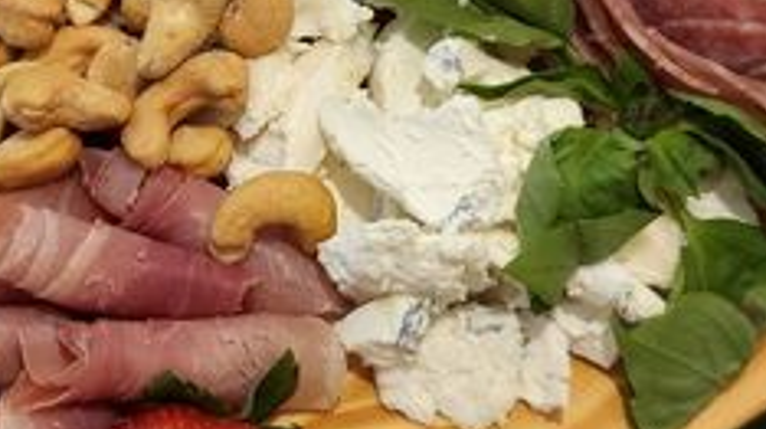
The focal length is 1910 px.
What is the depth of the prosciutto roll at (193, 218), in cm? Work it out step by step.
Edge pixels: (84, 153), (340, 317)
Physical span ≈ 6.3 cm
Span in pixels = √((340 − 84)² + (317 − 153)²) = 304 px
Distance = focal length × physical span / span in pixels = 1910 × 6.3 / 304 = 39.6 cm
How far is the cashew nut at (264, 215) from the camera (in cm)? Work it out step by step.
Edge pixels: (212, 219), (337, 208)
Physical span ≈ 2.5 cm
Span in pixels = √((337 − 212)² + (219 − 208)²) = 125 px
Distance = focal length × physical span / span in pixels = 1910 × 2.5 / 125 = 38.2 cm
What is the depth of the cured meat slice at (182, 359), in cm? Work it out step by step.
Edge pixels: (24, 357), (347, 366)
Physical span ≈ 6.4 cm
Span in pixels = √((347 − 24)² + (366 − 357)²) = 323 px
Distance = focal length × physical span / span in pixels = 1910 × 6.4 / 323 = 37.8 cm
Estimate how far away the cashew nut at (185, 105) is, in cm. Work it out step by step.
Edge pixels: (131, 111), (242, 110)
Physical span ≈ 2.3 cm
Span in pixels = √((242 − 131)² + (111 − 110)²) = 111 px
Distance = focal length × physical span / span in pixels = 1910 × 2.3 / 111 = 39.6 cm
